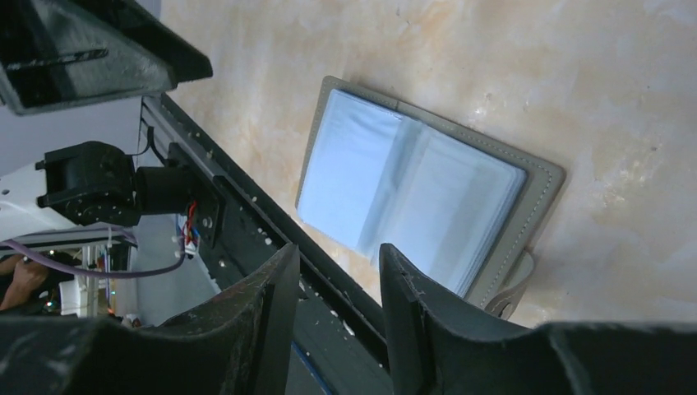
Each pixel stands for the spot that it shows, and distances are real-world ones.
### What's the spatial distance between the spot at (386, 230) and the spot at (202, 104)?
35.0 centimetres.

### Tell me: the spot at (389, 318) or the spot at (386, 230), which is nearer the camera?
The spot at (389, 318).

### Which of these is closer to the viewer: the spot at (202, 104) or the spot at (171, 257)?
The spot at (202, 104).

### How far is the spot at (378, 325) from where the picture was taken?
25.0 centimetres.

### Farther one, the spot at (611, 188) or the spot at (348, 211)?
The spot at (348, 211).

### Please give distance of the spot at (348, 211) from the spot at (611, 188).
14.2 centimetres.

